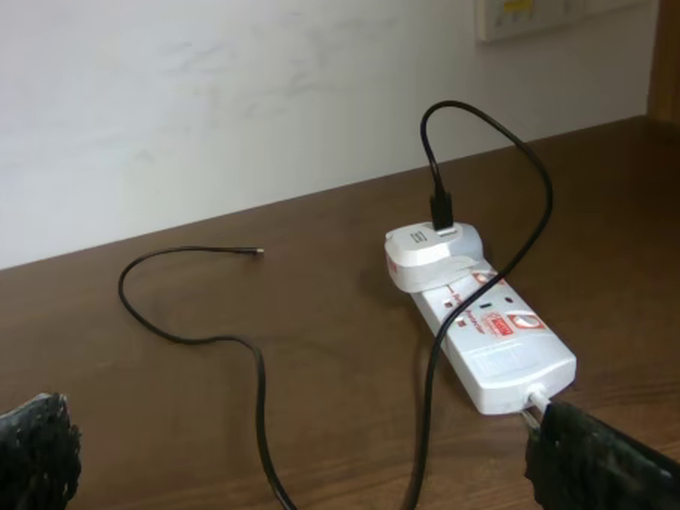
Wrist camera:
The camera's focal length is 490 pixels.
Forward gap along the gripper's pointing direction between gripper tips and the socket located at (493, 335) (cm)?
About 19 cm
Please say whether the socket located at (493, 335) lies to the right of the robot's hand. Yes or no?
Yes
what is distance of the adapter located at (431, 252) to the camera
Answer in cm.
About 36 cm
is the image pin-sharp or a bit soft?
It's a bit soft, with fine details like the small printed text hard to read.
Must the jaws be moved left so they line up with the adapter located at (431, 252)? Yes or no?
No
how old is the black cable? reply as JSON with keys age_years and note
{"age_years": null, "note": "can't tell the cable's age from a photo"}
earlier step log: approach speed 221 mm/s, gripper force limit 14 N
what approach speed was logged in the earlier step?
The logged approach speed was 221 mm/s.
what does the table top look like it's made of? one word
Wood
